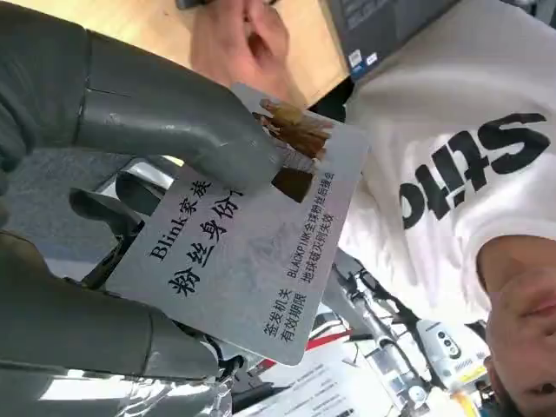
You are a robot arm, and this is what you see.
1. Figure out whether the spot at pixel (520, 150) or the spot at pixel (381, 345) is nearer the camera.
The spot at pixel (520, 150).
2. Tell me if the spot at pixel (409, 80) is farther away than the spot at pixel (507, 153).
Yes.
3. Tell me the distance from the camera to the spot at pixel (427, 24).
0.561 m.
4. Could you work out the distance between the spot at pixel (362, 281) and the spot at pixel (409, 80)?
1.537 m.
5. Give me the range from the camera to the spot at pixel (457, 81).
0.519 m.
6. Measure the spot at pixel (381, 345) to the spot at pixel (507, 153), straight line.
1.606 m.
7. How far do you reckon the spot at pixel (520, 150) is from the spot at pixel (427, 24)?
0.235 m.
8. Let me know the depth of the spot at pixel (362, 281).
1.964 m.
